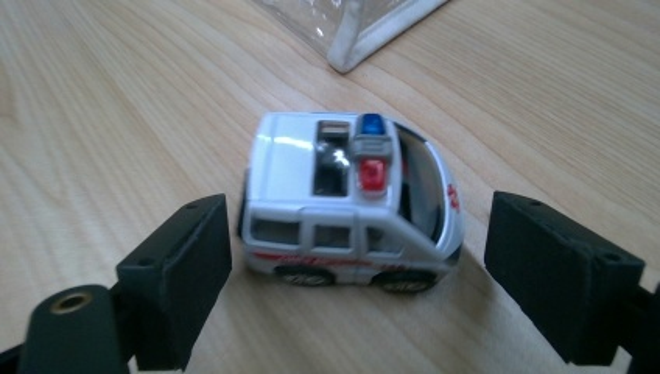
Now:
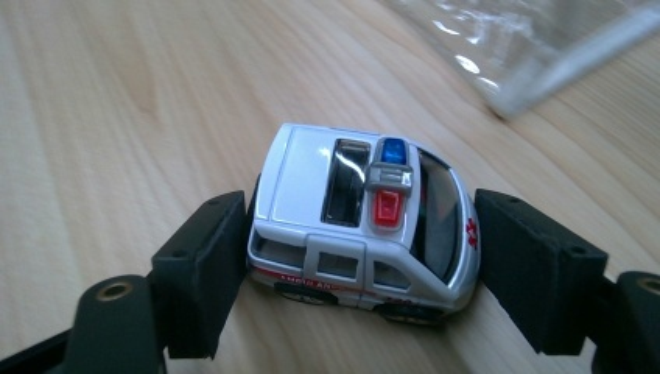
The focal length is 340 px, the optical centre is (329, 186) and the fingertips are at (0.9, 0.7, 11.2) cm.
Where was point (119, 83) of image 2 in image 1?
out of view
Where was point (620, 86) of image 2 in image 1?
[443, 33]
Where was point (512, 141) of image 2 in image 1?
[351, 90]
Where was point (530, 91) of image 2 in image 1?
[359, 44]
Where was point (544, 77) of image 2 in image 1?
[369, 31]
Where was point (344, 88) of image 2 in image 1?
[200, 68]
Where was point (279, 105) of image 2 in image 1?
[139, 92]
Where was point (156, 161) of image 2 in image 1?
[18, 159]
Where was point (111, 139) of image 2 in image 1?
out of view
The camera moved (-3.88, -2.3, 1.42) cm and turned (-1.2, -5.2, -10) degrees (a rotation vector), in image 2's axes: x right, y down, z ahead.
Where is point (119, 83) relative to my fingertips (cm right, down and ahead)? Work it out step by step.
In image 1: out of view, so can't triangulate
Estimated depth: about 13.8 cm
Right of the camera = (x - centre x) * depth / focal length = (119 - 329) * 13.8 / 340 = -8.5 cm
Down from the camera = (y - centre y) * depth / focal length = (83 - 186) * 13.8 / 340 = -4.2 cm
Offset = (right, down, depth) - fingertips = (-8.5, -4.2, 13.8) - (0.9, 0.7, 11.2) = (-9.4, -4.9, 2.6) cm
Between the fingers? no
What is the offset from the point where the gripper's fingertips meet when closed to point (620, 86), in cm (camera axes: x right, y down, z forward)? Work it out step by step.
In image 1: (443, 33)
Lens distortion: small
Corrected for the turn = (443, 33) rotated by (1.2, 5.2, 10) degrees = (507, 44)
Disparity in x = 507 - 620 = -113 px
Pixels from centre = 507 - 329 = 178 px
Depth = (focal length * move right - pixels from centre * move ahead) / disparity = (340 * (-3.88) - 178 * 1.42) / (-113) = (-1319.2 - 252.76) / (-113) = -1571.96 / (-113) = 13.9 cm
Right of the camera = (x - centre x) * depth / focal length = (620 - 329) * 13.9 / 340 = 11.9 cm
Down from the camera = (y - centre y) * depth / focal length = (86 - 186) * 13.9 / 340 = -4.1 cm
Offset = (right, down, depth) - fingertips = (11.9, -4.1, 13.9) - (0.9, 0.7, 11.2) = (11.0, -4.8, 2.7) cm
Between the fingers? no
